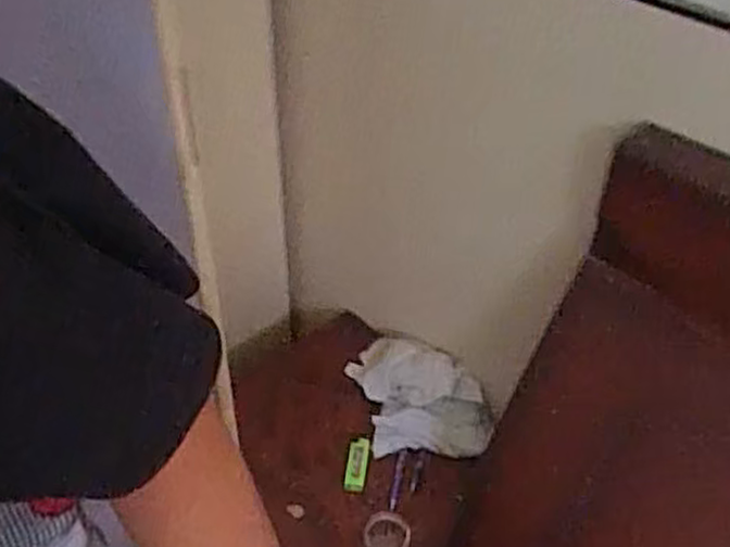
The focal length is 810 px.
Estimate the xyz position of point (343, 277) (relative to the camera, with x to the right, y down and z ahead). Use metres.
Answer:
(-0.031, 0.005, 1.152)

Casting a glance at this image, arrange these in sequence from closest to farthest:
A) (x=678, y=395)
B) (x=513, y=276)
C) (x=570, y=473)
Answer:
1. (x=678, y=395)
2. (x=570, y=473)
3. (x=513, y=276)

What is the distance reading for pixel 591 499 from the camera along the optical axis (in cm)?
86.3

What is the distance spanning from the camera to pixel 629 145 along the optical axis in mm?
724

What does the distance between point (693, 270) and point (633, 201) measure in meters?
0.082

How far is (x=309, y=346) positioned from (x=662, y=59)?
25.69 inches

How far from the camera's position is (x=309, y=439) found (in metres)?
1.067

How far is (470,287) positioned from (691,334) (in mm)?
324

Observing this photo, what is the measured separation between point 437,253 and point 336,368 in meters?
0.232

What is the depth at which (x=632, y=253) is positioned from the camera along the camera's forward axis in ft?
2.538

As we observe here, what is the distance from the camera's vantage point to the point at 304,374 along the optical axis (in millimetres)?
1135

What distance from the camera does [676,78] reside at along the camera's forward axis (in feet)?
2.243

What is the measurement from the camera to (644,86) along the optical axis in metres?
0.702

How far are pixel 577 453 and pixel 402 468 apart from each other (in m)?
0.240

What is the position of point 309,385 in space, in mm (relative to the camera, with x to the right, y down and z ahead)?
(-78, 155, 1121)

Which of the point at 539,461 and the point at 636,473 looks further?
the point at 539,461

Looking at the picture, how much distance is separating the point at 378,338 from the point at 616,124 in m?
0.503

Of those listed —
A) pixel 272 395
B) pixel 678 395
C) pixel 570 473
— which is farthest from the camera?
pixel 272 395

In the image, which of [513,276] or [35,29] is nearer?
[35,29]

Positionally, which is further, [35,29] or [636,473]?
[636,473]

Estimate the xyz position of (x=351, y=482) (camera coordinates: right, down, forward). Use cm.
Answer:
(-1.8, 26.2, 102.5)

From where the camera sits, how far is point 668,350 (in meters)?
0.789

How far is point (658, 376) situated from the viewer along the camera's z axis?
2.634 feet
